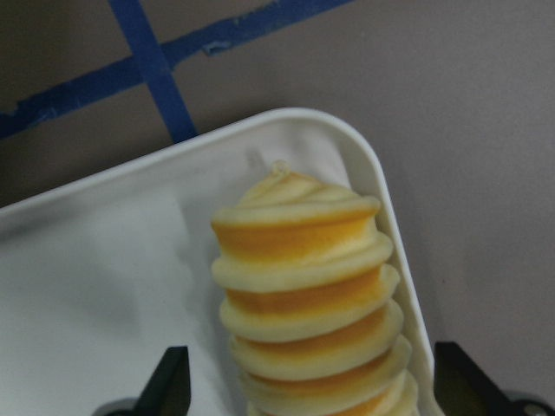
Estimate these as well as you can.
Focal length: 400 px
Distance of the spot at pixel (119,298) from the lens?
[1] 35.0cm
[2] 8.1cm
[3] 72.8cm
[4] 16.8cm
4
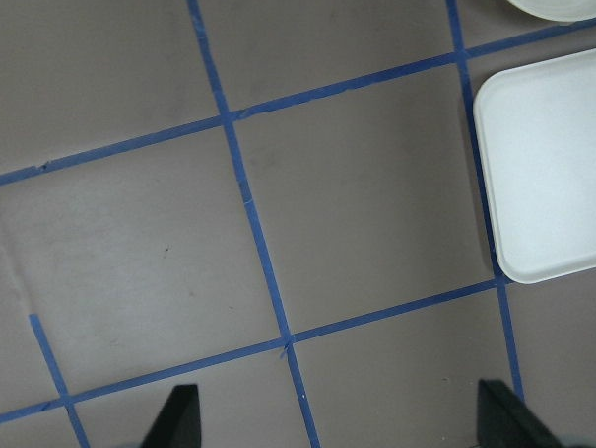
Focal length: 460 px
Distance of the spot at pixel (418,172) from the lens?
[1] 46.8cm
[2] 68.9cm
1
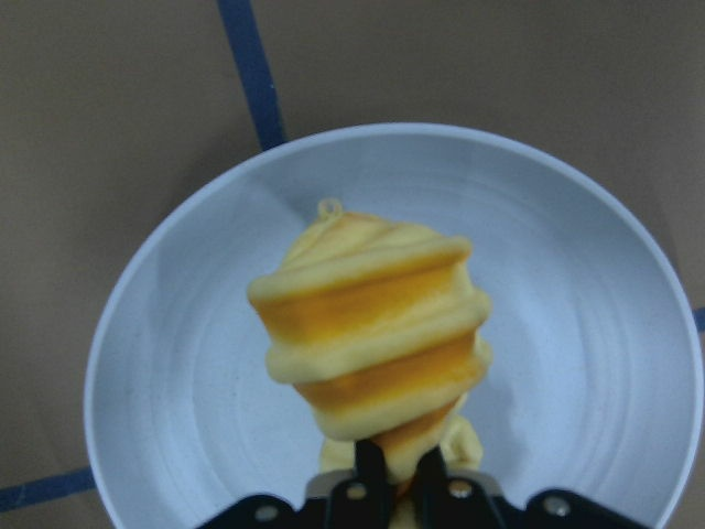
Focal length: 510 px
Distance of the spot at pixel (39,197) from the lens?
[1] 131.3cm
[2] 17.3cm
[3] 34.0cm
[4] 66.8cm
2
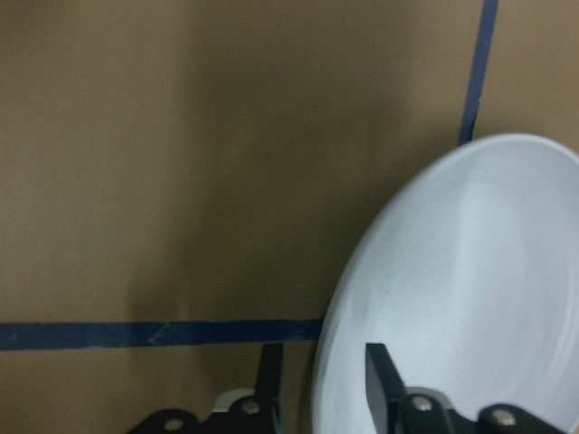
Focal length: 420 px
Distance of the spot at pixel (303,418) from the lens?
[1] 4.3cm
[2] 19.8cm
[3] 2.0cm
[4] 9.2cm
2
